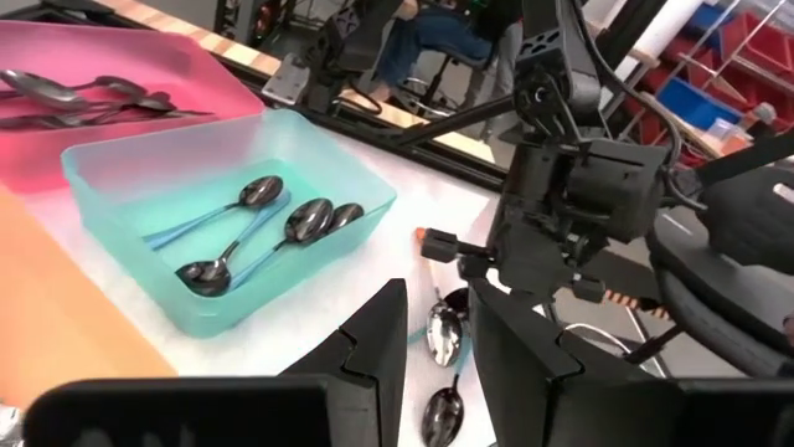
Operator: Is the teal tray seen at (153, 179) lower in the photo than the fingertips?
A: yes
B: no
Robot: B
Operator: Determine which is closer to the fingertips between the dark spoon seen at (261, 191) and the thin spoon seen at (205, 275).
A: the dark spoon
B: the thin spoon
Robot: B
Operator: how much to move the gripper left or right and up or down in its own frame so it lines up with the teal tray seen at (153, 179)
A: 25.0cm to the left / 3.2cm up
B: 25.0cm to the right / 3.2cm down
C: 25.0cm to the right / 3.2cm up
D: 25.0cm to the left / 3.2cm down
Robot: D
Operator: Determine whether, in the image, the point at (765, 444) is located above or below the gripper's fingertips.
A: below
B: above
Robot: A
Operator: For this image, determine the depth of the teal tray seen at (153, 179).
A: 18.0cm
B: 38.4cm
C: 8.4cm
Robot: B
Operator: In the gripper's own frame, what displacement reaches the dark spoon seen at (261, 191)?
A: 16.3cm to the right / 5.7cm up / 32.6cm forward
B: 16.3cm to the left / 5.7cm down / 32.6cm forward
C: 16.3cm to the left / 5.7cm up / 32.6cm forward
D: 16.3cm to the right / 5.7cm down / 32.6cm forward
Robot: B
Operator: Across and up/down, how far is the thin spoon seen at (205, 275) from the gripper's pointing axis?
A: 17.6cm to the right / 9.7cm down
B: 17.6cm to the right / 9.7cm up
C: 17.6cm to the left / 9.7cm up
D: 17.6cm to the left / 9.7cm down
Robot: D
